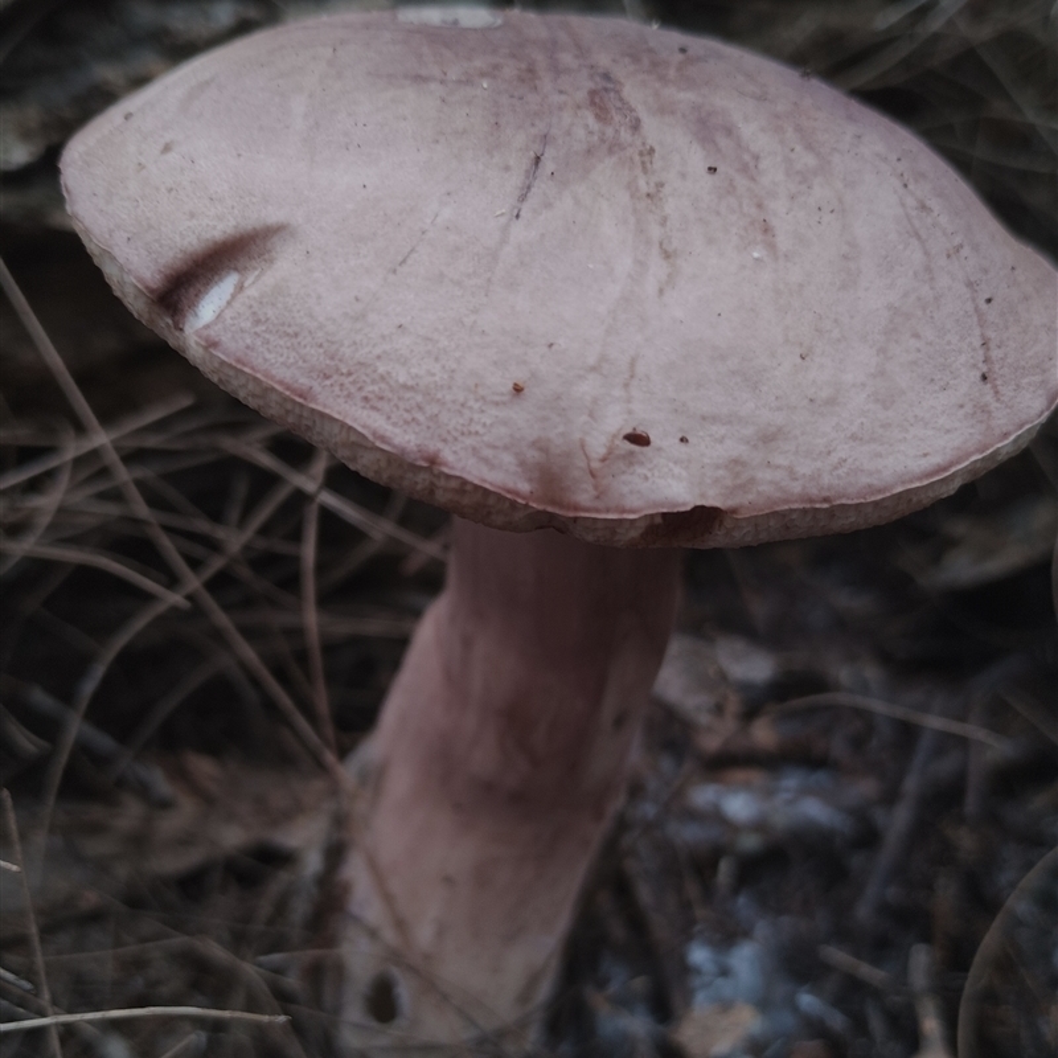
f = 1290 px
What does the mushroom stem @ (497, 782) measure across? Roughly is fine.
28 mm
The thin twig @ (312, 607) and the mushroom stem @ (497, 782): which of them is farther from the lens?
The more distant is the thin twig.
